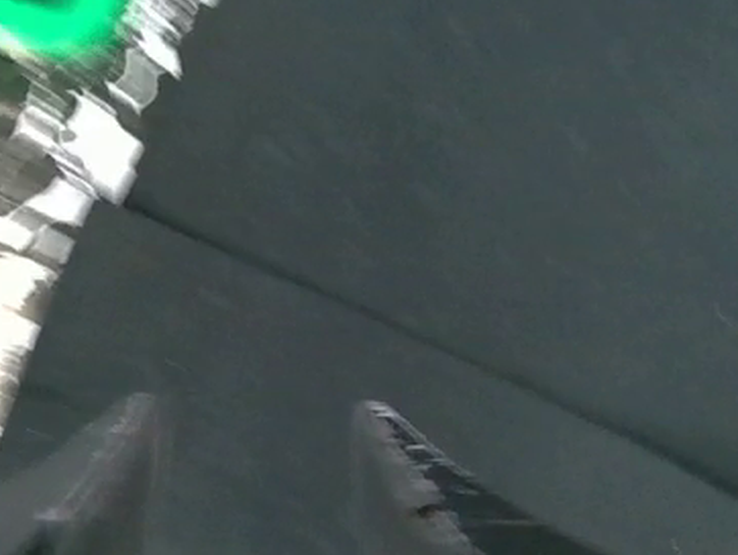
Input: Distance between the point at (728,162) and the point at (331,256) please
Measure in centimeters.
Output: 16.5
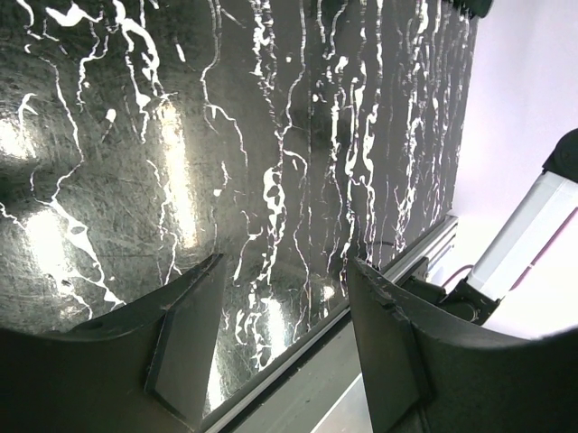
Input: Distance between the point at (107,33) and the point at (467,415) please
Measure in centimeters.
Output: 21.9
